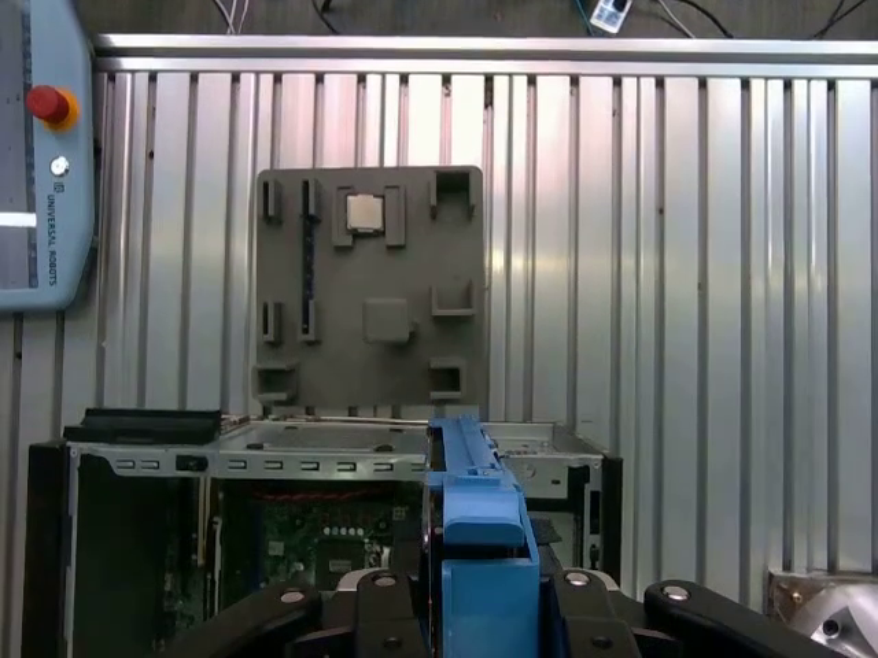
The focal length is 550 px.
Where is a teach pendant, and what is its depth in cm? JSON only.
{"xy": [41, 165], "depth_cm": 47.3}
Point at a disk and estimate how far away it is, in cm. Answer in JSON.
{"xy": [480, 527], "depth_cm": 12.2}
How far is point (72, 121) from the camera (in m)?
0.472
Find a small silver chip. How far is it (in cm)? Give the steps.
Pixel: (364, 211)
Edges: (364, 195), (364, 232)
Apparent span = 232 - 195 = 37 px
Real span ≈ 3.4 cm
Depth = focal length * real span / apparent span = 550 * 3.4 / 37 = 50.5 cm
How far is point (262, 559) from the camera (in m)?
0.478
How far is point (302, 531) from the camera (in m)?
0.478
